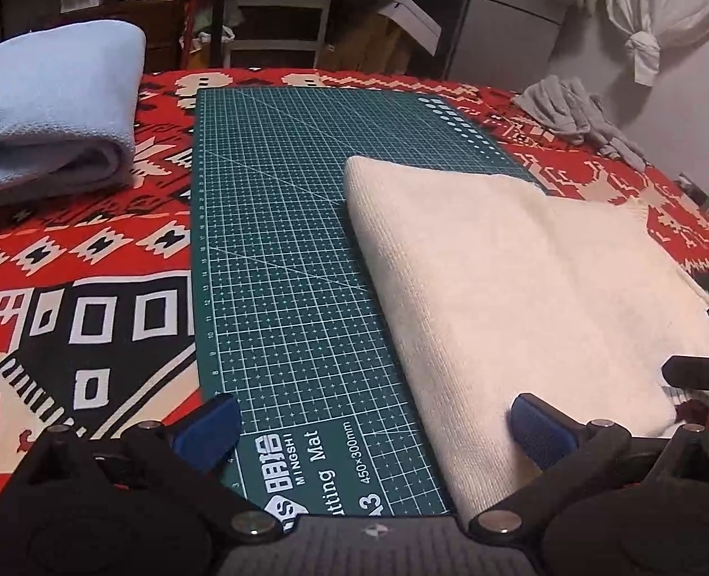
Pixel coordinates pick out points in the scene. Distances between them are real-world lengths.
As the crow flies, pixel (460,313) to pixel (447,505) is 7.9 cm.
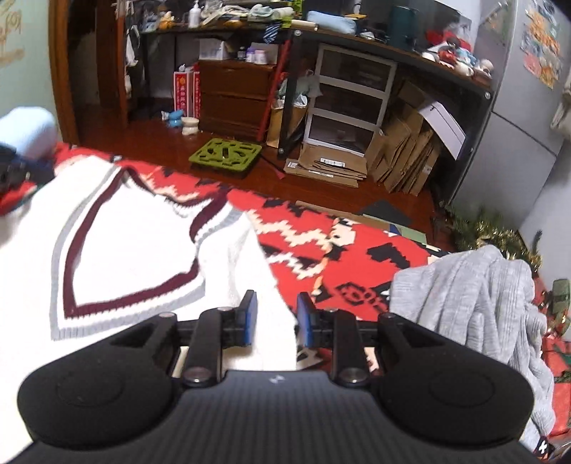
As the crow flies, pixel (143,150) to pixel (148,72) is 89.0 cm.
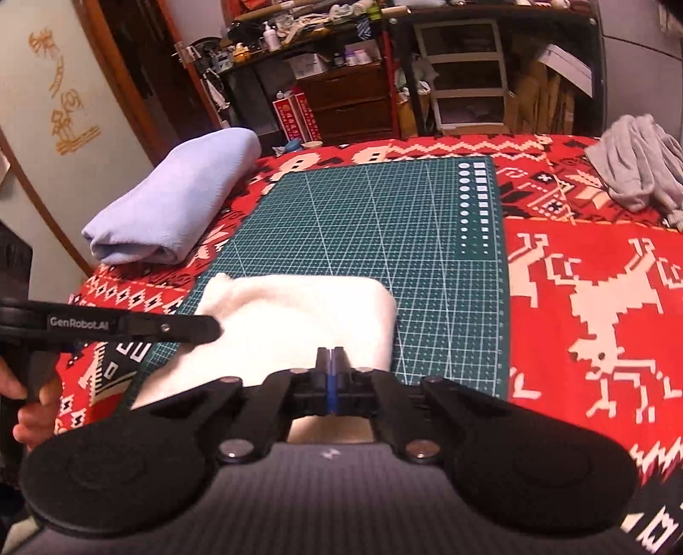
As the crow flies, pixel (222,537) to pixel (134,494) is 1.8 cm.
